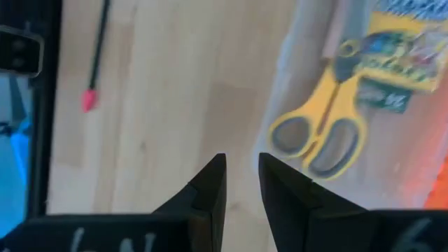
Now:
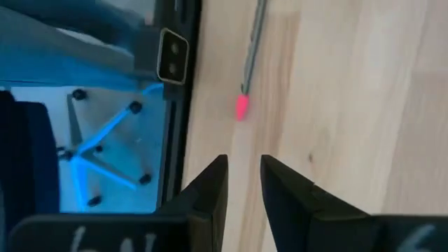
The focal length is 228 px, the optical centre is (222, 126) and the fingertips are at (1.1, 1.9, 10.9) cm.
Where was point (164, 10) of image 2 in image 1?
[7, 9]
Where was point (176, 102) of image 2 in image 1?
[39, 89]
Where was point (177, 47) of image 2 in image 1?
[23, 43]
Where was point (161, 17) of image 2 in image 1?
[3, 13]
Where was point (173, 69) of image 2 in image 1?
[19, 63]
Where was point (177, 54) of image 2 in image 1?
[23, 50]
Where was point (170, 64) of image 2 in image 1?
[14, 59]
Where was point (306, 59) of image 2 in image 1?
[138, 64]
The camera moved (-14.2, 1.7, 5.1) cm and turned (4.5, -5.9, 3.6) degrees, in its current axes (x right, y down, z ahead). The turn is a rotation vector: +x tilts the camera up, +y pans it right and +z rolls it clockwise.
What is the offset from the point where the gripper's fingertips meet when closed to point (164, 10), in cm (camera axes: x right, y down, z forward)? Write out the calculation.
Match in image 1: (7, 9)
Lens distortion: small
Without the rotation = (7, 9) rotated by (-4.5, 5.9, -3.6) degrees = (48, 51)
Shift in x = 48 - 164 = -116 px
Pixels from centre = 48 - 222 = -174 px
Depth = (focal length × move right - pixels from centre × move ahead) / shift = (228 × (-14.2) - (-174) × 5.1) / (-116) = (-3237.6 - (-887.4)) / (-116) = -2350.2 / (-116) = 20.3 cm
Right of the camera = (x - centre x) × depth / focal length = (164 - 222) × 20.3 / 228 = -5.2 cm
Down from the camera = (y - centre y) × depth / focal length = (10 - 126) × 20.3 / 228 = -10.3 cm
From the fingertips = (right, down, depth) - fingertips = (-5.2, -10.3, 20.3) - (1.1, 1.9, 10.9) = (-6.3, -12.2, 9.4) cm
Between the fingers? no
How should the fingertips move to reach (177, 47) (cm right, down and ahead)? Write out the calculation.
Match in image 1: (23, 43)
Lens distortion: small
Without the rotation = (23, 43) rotated by (-4.5, 5.9, -3.6) degrees = (61, 79)
Shift in x = 61 - 177 = -116 px
Pixels from centre = 61 - 222 = -161 px
Depth = (focal length × move right - pixels from centre × move ahead) / shift = (228 × (-14.2) - (-161) × 5.1) / (-116) = (-3237.6 - (-821.1)) / (-116) = -2416.5 / (-116) = 20.8 cm
Right of the camera = (x - centre x) × depth / focal length = (177 - 222) × 20.8 / 228 = -4.1 cm
Down from the camera = (y - centre y) × depth / focal length = (47 - 126) × 20.8 / 228 = -7.2 cm
From the fingertips = (right, down, depth) - fingertips = (-4.1, -7.2, 20.8) - (1.1, 1.9, 10.9) = (-5.2, -9.1, 9.9) cm
Between the fingers? no
